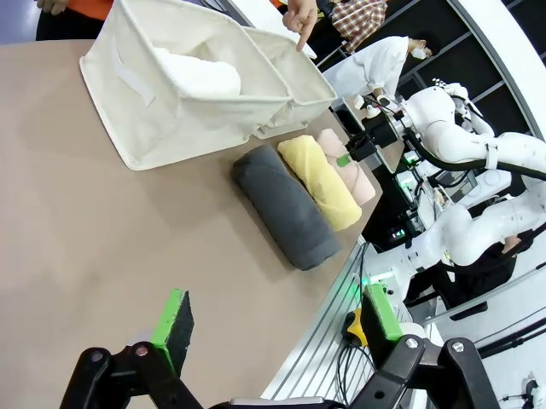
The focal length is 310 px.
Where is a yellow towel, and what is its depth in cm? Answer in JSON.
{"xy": [302, 152], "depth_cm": 62.2}
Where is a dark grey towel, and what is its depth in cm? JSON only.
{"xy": [296, 225], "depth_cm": 46.6}
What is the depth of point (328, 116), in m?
1.06
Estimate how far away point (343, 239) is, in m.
0.69
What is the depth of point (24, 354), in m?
0.18
